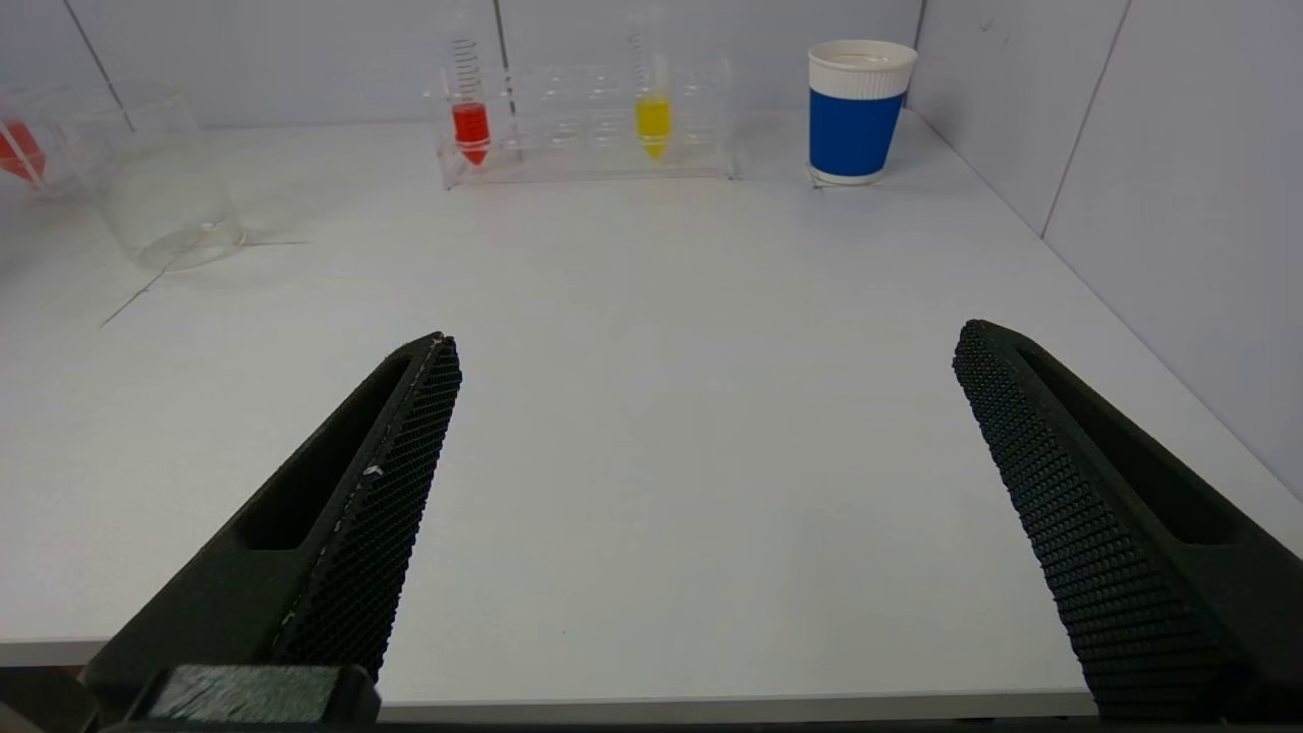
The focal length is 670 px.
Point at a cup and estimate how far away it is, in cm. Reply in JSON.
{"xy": [861, 69], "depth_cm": 45.5}
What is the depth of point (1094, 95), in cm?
38.2
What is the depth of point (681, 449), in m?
0.299
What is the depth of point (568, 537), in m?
0.263
